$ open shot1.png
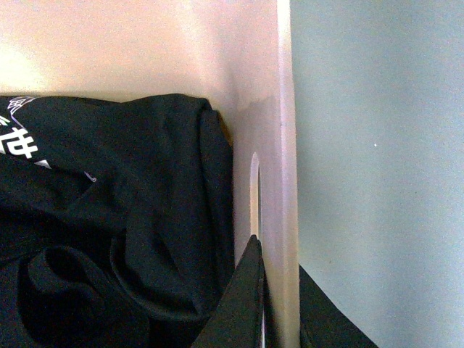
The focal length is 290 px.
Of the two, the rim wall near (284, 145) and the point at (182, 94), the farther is the point at (182, 94).
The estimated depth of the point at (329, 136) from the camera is 36 centimeters.
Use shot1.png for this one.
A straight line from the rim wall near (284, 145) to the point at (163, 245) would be 15 centimeters long.
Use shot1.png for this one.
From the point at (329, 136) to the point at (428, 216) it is 15 centimeters.
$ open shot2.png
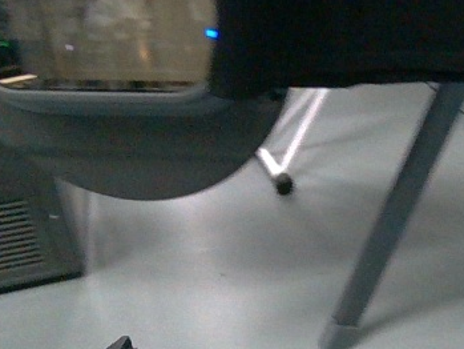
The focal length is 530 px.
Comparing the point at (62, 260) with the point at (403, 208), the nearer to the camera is the point at (403, 208).
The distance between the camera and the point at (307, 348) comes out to 84 centimeters.
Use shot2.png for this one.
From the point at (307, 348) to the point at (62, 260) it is 49 centimeters.
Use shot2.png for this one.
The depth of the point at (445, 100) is 61 centimeters.
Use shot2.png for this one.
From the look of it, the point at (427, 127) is 64 centimeters from the camera.
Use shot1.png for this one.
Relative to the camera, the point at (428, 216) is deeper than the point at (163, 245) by 15 centimeters.
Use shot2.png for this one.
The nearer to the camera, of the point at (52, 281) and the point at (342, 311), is the point at (342, 311).
